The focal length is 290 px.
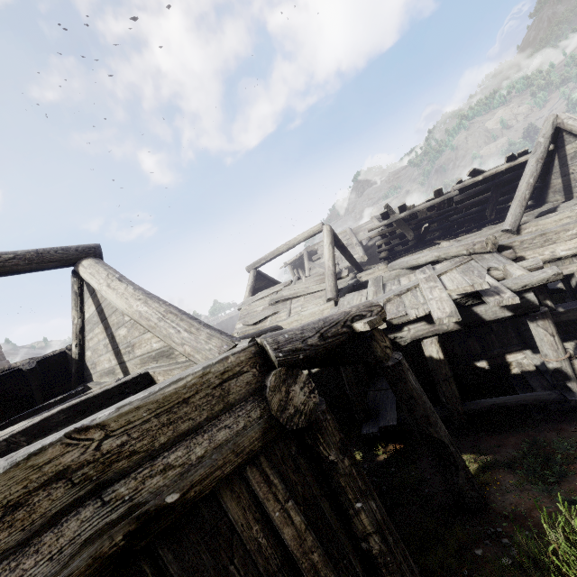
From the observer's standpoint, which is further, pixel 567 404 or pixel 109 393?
pixel 567 404

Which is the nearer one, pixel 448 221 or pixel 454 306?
pixel 454 306

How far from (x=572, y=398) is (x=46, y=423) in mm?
9058

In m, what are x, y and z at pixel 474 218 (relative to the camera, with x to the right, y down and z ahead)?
(9.32, -3.50, 14.45)

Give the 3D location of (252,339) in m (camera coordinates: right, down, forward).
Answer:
(-0.34, 0.49, 2.79)

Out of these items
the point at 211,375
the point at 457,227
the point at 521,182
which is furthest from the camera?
the point at 457,227

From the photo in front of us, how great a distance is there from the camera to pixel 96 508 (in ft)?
5.44

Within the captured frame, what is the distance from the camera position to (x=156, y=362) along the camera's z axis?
4277mm

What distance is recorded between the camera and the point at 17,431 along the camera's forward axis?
10.2 feet

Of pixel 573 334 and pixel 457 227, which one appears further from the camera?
pixel 457 227

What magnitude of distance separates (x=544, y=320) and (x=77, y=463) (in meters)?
8.15

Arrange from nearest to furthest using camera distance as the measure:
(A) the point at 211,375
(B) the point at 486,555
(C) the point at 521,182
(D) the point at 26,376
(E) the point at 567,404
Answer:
(A) the point at 211,375 < (B) the point at 486,555 < (E) the point at 567,404 < (D) the point at 26,376 < (C) the point at 521,182

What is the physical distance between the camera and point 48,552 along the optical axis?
4.85 feet

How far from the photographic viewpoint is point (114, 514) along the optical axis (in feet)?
5.50

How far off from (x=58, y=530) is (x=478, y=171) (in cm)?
1522

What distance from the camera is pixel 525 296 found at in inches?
249

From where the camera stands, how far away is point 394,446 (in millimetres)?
7617

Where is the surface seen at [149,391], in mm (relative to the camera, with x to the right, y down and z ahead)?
(-996, 738, 2062)

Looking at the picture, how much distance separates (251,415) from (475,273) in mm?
7032

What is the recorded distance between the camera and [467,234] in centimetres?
1419

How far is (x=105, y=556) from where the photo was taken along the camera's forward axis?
62.9 inches

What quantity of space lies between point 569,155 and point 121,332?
15484 millimetres

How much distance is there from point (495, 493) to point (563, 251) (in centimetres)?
656
